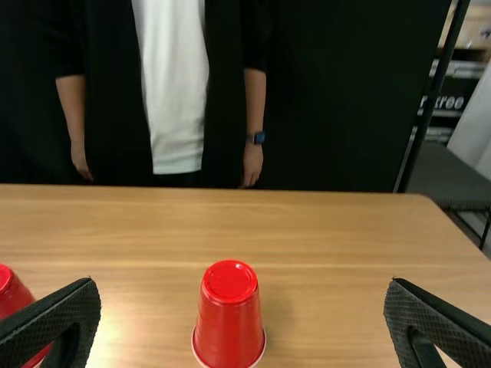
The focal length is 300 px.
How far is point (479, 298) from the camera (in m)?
0.46
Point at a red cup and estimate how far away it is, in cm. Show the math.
Position in the image: (229, 336)
Endpoints: (199, 313), (260, 313)
Size in the image = 260 − 199 = 61 px
Real size ≈ 7.0 cm
Depth = focal length × real size / size in the image = 300 × 7.0 / 61 = 34.4 cm
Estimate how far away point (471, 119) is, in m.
2.10
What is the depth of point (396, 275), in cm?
49.5
